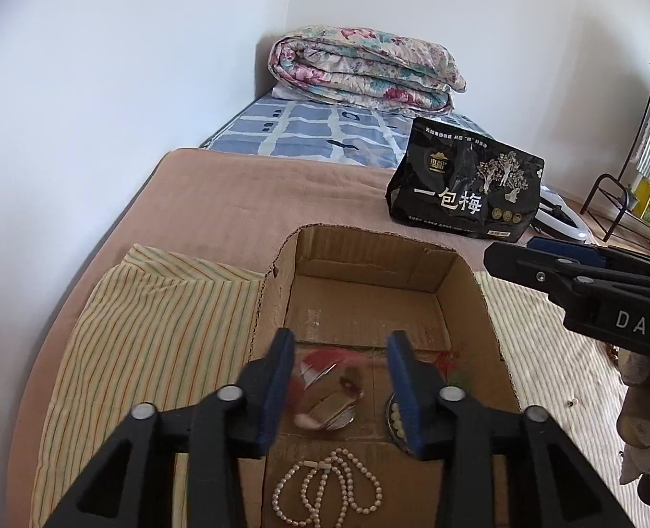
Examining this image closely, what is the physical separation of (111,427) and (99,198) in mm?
282

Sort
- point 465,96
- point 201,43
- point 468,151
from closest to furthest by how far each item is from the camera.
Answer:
point 468,151, point 201,43, point 465,96

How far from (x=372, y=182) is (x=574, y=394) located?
437 mm

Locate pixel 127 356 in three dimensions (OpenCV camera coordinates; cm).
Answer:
(-16.8, 7.8, 20.2)

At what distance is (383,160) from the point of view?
1.946ft

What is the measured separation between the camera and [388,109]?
3.260 feet

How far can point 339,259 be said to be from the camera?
0.288 metres

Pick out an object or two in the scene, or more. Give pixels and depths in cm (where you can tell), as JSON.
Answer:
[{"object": "cardboard box", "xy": [477, 291], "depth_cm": 23.3}, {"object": "red-strap watch", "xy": [325, 391]}]

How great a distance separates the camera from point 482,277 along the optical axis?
0.337 meters

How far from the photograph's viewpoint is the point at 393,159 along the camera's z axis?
1.993 ft

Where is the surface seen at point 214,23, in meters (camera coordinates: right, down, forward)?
(-0.253, -0.528, 0.456)

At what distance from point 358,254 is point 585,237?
54.3 centimetres

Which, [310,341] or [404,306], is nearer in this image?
[310,341]

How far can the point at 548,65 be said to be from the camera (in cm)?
107.1

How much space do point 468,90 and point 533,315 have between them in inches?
60.17

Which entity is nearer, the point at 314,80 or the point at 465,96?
the point at 314,80

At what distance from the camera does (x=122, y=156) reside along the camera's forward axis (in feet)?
1.068

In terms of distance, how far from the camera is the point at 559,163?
149.6cm
